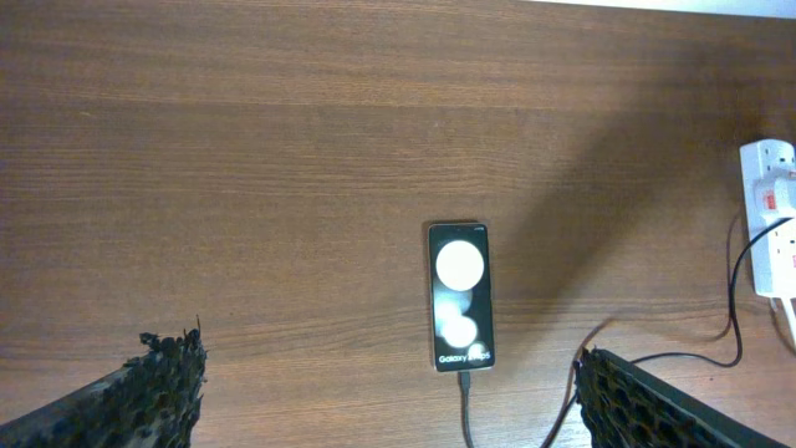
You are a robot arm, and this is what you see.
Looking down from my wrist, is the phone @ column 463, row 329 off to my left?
no
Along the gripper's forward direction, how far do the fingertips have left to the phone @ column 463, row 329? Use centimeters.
28.7
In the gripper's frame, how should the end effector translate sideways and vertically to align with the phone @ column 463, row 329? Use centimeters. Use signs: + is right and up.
[7.3, -23.4]
